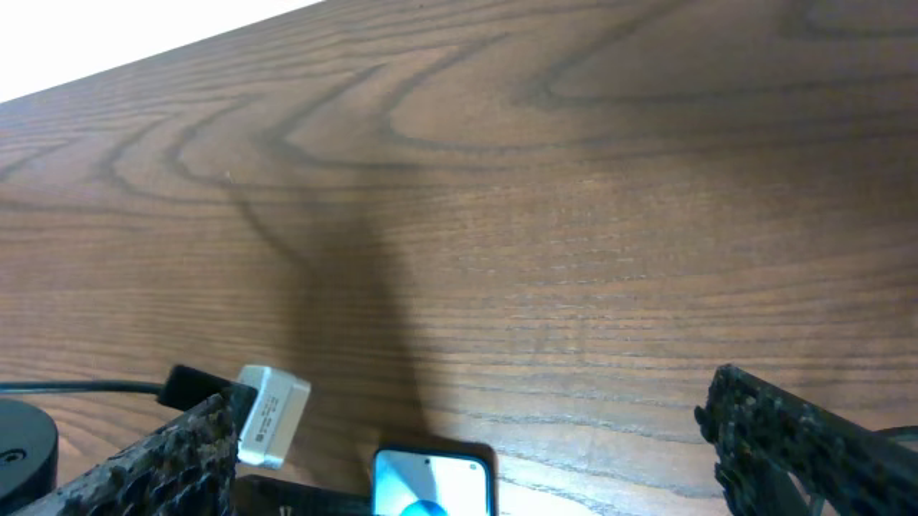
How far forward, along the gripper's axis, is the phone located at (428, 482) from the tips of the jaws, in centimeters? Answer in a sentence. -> The axial distance from the jaws to the phone located at (428, 482) is 12.0 centimeters.
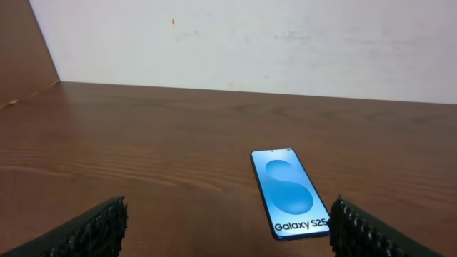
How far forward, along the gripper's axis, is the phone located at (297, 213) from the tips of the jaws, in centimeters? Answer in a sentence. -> The axial distance from the jaws to the phone located at (297, 213) is 14.0 centimeters.
